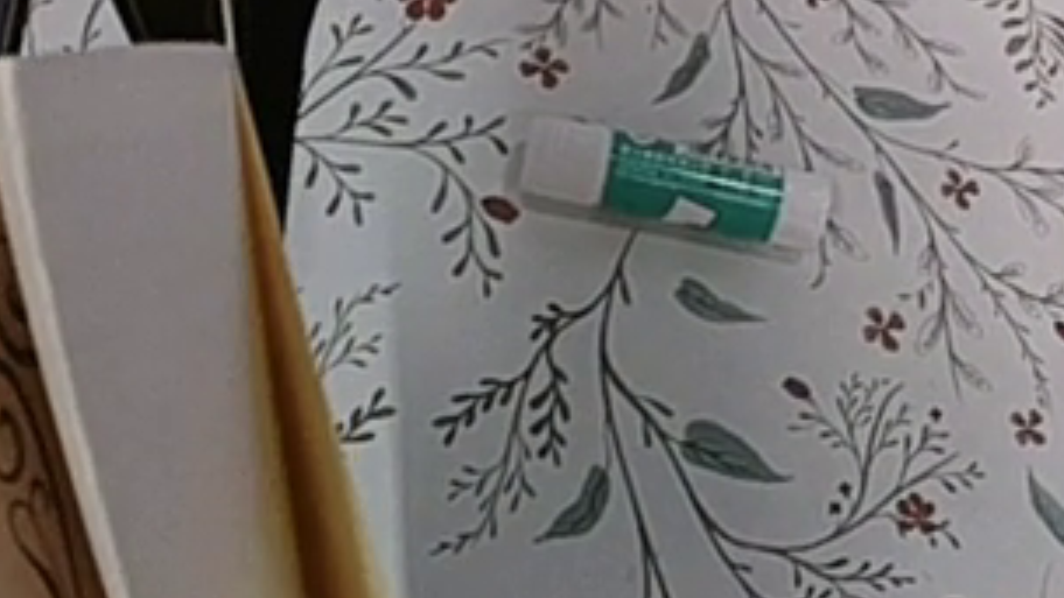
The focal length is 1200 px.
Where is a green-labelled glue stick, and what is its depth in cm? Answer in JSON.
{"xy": [614, 176], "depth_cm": 33.2}
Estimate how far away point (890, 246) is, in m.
0.362
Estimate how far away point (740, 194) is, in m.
0.335
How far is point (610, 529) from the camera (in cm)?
31.6
